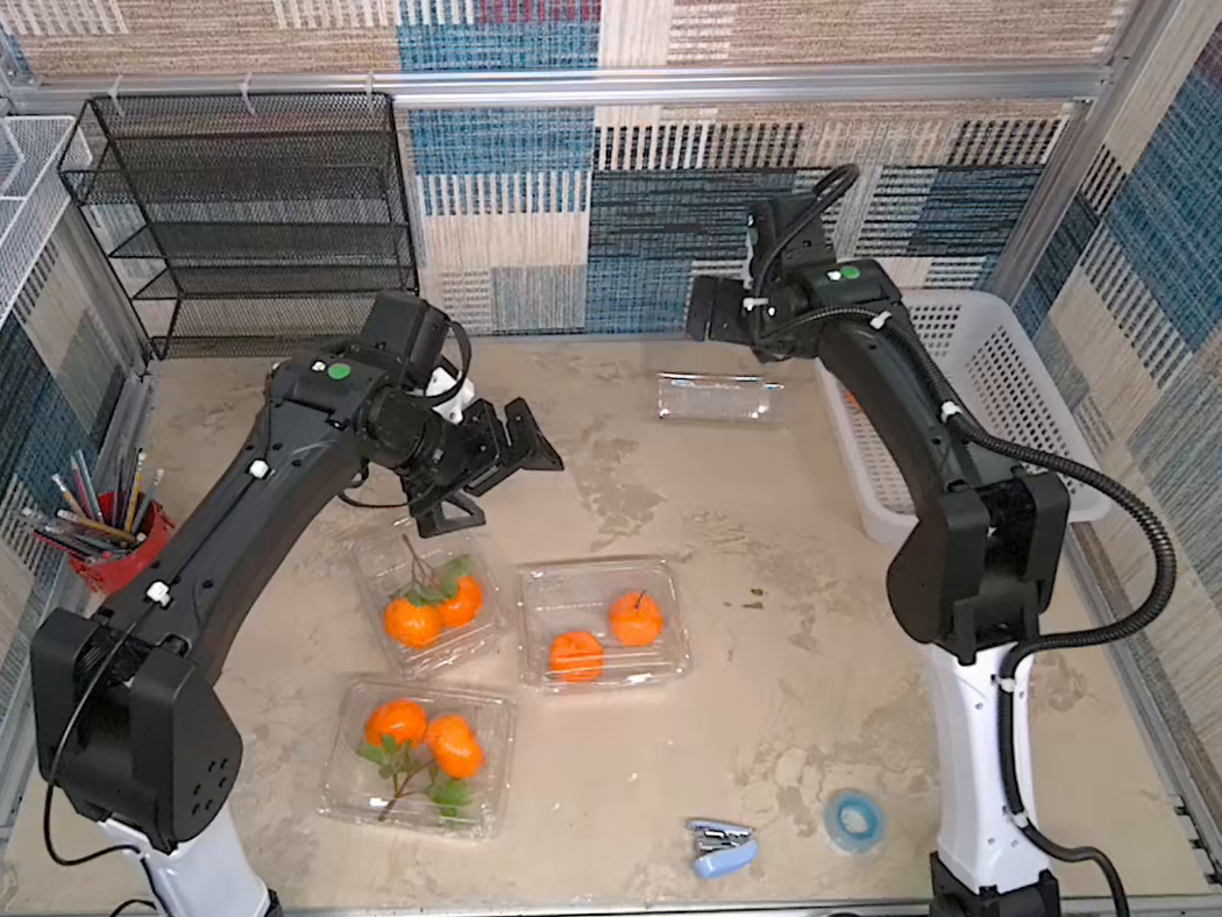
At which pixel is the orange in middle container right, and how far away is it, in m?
(636, 618), 0.913 m
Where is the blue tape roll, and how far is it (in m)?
(854, 823), 0.830 m
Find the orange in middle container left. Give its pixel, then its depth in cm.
(576, 655), 88.8 cm
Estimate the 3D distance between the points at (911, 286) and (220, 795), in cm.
108.6
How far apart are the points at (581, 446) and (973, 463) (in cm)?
56.5
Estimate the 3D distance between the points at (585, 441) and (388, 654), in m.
0.385
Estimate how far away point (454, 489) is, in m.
0.726
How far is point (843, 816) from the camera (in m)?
0.827
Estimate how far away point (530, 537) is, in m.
1.031
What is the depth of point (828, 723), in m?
0.893
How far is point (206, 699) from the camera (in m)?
0.464
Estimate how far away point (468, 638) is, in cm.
87.5
